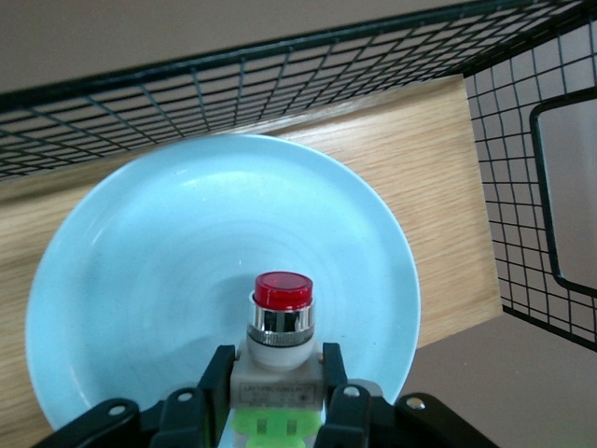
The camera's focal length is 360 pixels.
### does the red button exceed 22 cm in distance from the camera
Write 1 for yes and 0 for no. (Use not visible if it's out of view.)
0

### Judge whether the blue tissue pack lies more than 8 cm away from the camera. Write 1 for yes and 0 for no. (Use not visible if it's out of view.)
not visible

